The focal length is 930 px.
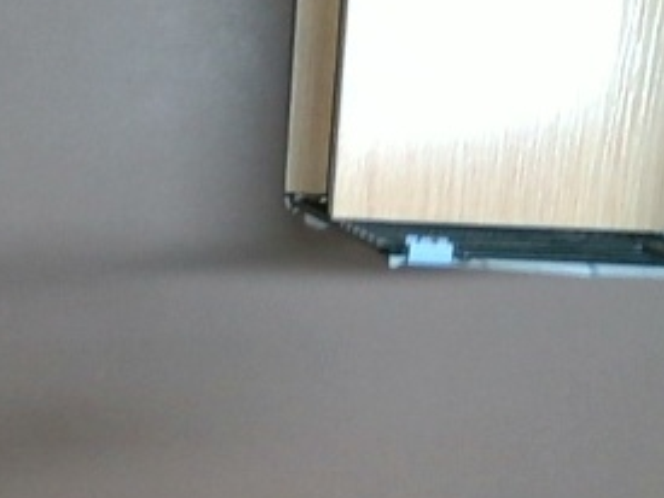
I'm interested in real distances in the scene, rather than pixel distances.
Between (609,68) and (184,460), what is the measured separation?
1.103ft

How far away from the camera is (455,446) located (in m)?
0.62

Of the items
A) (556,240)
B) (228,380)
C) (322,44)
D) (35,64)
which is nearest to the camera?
(556,240)

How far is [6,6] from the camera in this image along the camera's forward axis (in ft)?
1.76

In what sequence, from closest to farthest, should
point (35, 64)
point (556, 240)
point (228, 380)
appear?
point (556, 240) → point (35, 64) → point (228, 380)

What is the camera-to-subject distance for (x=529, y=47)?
438mm

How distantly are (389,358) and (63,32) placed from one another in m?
0.28

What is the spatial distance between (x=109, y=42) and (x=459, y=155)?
0.23m

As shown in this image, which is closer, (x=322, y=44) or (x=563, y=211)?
(x=563, y=211)

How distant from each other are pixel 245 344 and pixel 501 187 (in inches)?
8.42

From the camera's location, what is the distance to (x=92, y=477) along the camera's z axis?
1.899ft

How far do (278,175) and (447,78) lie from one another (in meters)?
0.17

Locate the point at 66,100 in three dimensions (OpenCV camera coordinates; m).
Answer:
(-0.159, -0.089, 0.549)

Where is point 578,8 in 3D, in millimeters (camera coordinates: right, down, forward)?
(105, -104, 440)

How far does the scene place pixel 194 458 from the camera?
590mm

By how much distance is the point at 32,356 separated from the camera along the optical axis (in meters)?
0.56

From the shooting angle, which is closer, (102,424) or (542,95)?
(542,95)

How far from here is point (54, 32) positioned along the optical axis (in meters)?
0.54

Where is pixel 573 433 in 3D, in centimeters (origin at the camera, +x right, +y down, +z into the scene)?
(15.6, 12.3, 63.7)

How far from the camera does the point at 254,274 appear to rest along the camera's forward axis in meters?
0.58

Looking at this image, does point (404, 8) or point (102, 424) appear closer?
point (404, 8)

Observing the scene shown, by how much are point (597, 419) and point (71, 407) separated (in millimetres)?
344

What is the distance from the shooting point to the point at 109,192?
1.838ft
